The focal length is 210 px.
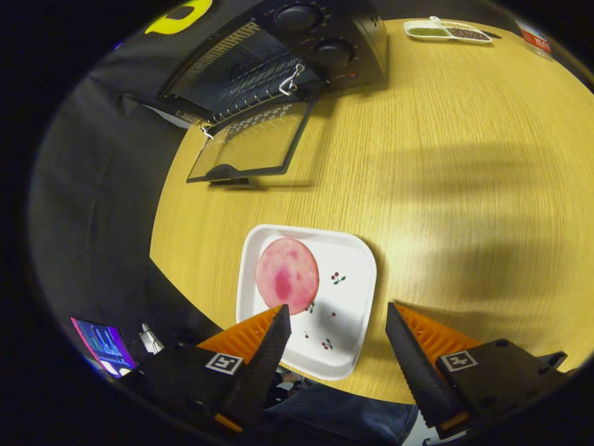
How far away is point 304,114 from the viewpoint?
196 mm

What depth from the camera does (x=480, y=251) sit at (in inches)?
4.39

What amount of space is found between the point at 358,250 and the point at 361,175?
0.082 meters

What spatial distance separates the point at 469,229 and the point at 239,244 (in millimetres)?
261

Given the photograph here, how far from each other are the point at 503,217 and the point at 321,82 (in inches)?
9.47

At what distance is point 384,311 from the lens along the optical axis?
0.149 meters

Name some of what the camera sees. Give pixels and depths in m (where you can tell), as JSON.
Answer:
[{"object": "red-and-white packet", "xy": [535, 41]}, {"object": "round wooden table", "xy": [471, 179], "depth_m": 0.123}, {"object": "small white divided dish", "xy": [448, 31]}, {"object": "black toaster oven", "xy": [309, 46]}, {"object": "white square plate", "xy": [341, 309], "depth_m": 0.168}, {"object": "lit screen", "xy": [104, 345]}]

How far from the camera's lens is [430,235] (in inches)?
5.51

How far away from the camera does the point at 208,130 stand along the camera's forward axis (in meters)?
0.332

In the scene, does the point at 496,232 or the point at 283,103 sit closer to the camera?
the point at 496,232

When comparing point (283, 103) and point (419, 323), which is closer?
point (419, 323)

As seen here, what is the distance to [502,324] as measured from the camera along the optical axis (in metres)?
0.084

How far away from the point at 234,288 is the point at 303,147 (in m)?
0.227

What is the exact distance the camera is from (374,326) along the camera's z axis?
151 millimetres

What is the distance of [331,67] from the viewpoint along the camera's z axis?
6.57 inches

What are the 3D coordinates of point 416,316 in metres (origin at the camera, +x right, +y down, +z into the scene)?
(0.072, 0.069, 0.107)

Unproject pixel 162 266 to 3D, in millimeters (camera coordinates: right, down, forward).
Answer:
(-402, 136, 521)

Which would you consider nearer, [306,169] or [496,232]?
[496,232]
